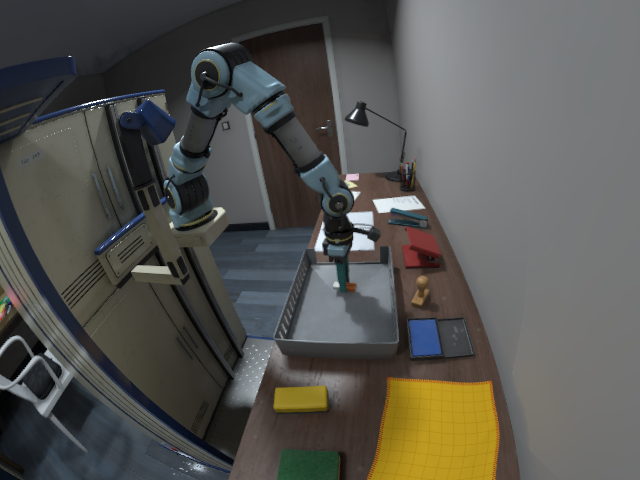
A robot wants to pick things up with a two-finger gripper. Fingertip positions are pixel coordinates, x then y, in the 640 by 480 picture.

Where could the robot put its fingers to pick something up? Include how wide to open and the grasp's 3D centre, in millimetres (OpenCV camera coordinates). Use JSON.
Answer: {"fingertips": [[405, 340], [443, 337]], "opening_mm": 89, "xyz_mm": [232, 219, 526]}

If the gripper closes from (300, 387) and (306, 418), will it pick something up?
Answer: Yes

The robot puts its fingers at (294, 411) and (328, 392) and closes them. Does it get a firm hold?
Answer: No

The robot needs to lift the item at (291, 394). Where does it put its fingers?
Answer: [[303, 384], [306, 421]]

